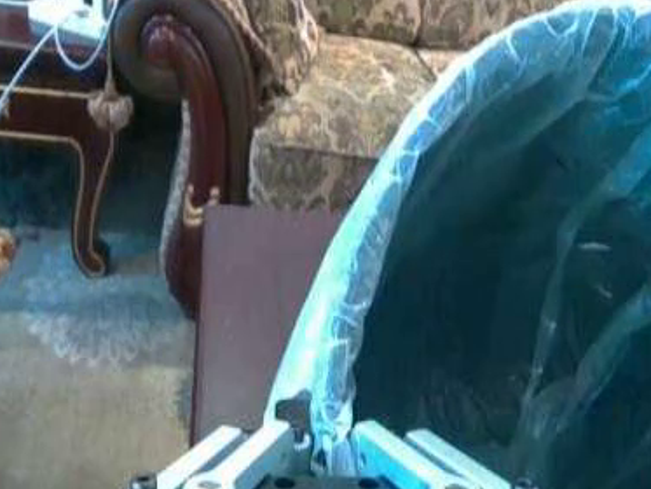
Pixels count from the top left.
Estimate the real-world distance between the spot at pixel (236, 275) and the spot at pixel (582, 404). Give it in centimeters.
Somewhere around 54.2 centimeters.
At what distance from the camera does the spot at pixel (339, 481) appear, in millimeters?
Roughly 139 millimeters from the viewpoint.
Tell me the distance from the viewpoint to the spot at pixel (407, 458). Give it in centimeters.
The spot at pixel (407, 458) sits about 14.0 centimeters away.
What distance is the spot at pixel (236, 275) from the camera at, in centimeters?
Looks like 77.8 centimeters.
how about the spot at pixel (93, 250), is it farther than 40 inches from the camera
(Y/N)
Y
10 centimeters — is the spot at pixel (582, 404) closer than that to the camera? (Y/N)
N
